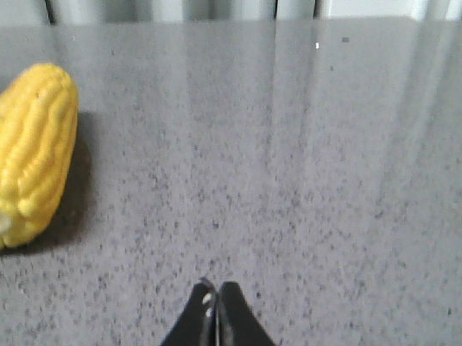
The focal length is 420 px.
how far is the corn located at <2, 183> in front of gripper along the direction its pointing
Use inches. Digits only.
3.0
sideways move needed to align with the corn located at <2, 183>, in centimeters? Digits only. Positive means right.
-9.1
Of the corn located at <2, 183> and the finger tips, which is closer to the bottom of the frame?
the finger tips
